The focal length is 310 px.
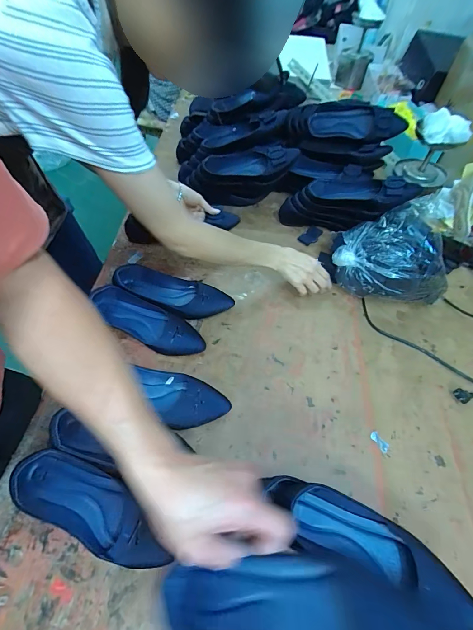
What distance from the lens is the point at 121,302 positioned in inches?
26.29

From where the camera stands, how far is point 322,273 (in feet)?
2.289

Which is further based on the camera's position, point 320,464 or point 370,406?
point 370,406

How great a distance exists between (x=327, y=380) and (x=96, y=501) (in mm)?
442

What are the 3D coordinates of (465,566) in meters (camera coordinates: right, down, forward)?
(0.344, 0.378, 0.462)

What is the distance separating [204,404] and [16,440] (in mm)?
322

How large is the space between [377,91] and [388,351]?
112.8 cm

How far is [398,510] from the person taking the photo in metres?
0.496

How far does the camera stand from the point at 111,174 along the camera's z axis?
0.439 metres

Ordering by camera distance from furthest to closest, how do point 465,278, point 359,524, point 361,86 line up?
point 361,86
point 465,278
point 359,524

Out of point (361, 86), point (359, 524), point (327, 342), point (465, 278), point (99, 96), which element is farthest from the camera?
point (361, 86)

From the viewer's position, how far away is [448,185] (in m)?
0.852

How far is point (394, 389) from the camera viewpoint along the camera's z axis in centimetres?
61.6

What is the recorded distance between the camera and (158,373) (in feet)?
1.873

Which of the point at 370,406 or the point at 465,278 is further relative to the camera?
the point at 465,278

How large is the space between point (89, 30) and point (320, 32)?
2476 millimetres

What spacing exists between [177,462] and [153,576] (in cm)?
26.4

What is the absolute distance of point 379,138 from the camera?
840 mm

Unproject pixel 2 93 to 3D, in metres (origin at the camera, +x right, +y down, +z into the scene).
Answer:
(-0.289, -0.272, 0.378)

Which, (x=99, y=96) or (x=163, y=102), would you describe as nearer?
(x=99, y=96)

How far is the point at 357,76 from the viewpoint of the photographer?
1460mm

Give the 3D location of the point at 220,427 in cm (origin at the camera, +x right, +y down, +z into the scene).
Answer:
(-2.7, 19.7, 54.0)

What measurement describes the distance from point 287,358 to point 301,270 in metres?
0.197
